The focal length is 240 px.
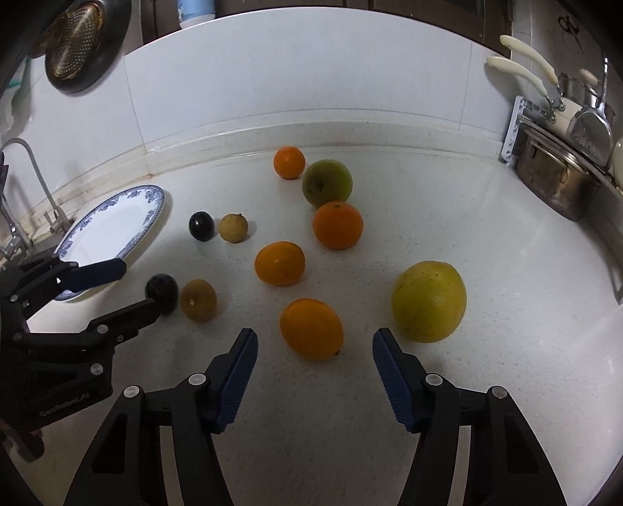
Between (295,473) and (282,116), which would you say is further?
(282,116)

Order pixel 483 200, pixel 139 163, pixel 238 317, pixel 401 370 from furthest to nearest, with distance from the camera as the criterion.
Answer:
pixel 139 163 → pixel 483 200 → pixel 238 317 → pixel 401 370

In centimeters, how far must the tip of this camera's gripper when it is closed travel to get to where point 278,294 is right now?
5.2

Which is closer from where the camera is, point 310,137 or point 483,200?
point 483,200

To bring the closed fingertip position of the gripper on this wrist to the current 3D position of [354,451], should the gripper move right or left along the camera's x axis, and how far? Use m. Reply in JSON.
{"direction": "right", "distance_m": 0.020}

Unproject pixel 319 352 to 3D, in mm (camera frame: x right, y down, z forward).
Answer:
(2, 45, 123)

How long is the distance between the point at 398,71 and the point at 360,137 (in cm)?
13.9

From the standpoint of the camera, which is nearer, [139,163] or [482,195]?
[482,195]

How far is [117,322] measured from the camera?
0.096 m

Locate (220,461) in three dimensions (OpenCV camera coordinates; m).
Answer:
(-0.052, 0.107, 0.092)

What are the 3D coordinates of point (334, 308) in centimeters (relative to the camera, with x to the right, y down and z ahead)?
(1.3, 2.7, 16.1)

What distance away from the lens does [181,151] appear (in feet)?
1.060

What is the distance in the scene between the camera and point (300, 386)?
0.126 m

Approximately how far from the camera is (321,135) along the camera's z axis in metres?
0.341

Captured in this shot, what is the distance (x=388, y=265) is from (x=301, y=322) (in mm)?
94

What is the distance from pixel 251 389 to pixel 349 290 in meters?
0.094

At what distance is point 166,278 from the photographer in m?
0.155

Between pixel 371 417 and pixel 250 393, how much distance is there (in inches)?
2.74

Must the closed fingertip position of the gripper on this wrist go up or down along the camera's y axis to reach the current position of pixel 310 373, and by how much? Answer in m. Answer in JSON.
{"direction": "down", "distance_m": 0.025}

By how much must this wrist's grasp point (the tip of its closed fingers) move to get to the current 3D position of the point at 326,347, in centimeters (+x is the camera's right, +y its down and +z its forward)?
(0.5, 0.6, -0.7)

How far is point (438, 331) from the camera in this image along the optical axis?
118mm

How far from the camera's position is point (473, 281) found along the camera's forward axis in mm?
170

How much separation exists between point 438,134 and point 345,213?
0.327m

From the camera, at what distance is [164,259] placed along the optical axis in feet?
0.651

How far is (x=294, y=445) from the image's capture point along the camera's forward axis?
0.335 ft

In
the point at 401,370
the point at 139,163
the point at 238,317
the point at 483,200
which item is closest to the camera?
the point at 401,370

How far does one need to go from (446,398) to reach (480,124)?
516mm
